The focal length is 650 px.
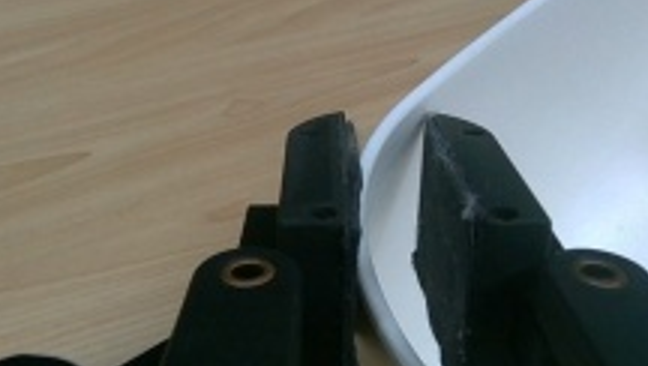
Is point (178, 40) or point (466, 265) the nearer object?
point (466, 265)

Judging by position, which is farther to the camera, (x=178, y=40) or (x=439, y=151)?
(x=178, y=40)

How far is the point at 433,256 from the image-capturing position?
0.315 feet

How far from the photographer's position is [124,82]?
12.47 inches

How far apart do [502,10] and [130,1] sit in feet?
0.72

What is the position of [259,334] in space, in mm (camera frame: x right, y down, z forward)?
(-6, 15, 64)

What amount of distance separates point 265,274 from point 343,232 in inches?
0.45

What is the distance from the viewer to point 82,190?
0.887 feet

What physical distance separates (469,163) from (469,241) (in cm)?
1.6

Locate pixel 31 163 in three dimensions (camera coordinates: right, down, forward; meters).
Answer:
(-0.124, -0.008, 0.276)

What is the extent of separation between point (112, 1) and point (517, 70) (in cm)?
26.4

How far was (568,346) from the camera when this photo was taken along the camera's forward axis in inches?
2.58

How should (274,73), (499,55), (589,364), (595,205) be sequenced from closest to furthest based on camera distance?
1. (589,364)
2. (499,55)
3. (595,205)
4. (274,73)

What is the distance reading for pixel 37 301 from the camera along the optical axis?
235 mm

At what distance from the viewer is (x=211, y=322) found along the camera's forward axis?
0.215ft

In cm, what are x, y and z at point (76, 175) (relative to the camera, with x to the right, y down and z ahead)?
(-10.4, -0.3, 27.5)

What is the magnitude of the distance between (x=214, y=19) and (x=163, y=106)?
7.6cm

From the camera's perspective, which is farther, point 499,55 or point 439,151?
point 499,55

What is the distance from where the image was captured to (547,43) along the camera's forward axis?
0.581ft

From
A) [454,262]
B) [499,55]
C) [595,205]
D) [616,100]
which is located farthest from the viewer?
[595,205]

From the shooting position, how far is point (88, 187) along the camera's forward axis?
0.27 metres

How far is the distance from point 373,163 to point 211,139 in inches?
7.64

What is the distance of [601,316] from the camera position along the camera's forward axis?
64 mm
